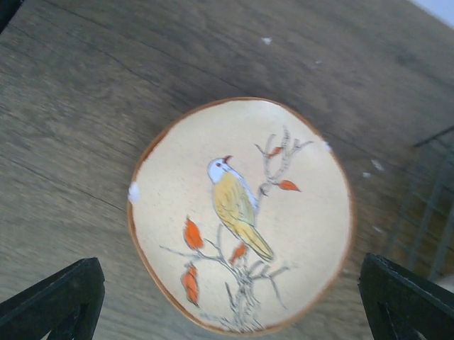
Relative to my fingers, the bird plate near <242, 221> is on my right.
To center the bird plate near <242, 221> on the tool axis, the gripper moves 0.010 m to the right and 0.074 m down.
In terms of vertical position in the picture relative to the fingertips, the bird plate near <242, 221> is further up.
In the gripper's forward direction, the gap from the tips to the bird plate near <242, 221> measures 0.137 m.
